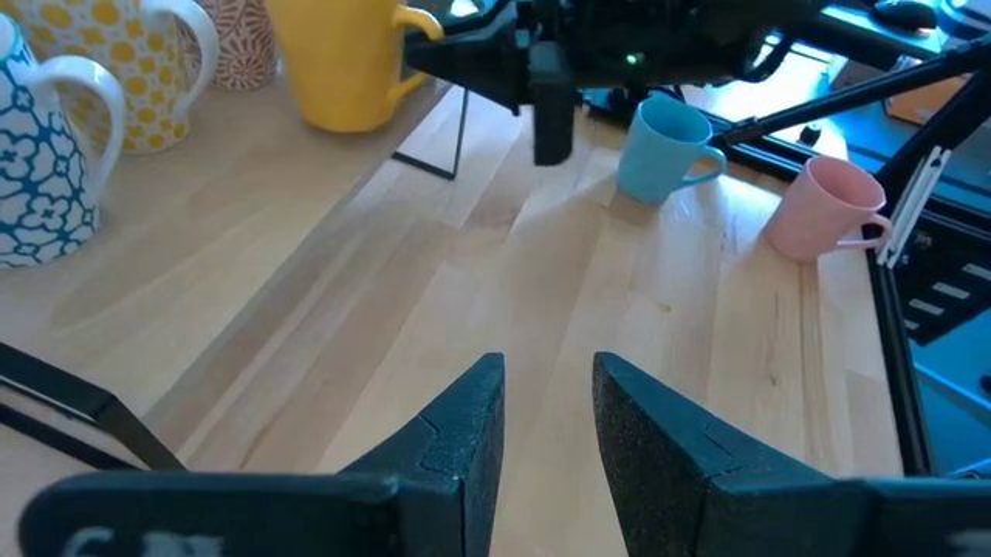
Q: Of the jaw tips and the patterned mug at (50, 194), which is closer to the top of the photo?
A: the patterned mug at (50, 194)
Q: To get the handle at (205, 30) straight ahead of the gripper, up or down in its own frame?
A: up
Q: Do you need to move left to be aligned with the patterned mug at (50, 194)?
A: yep
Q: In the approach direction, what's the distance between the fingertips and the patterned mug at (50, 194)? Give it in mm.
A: 145
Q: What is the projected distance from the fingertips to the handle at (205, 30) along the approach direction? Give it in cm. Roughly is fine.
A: 22
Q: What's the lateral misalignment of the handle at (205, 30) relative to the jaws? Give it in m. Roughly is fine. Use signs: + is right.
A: -0.18
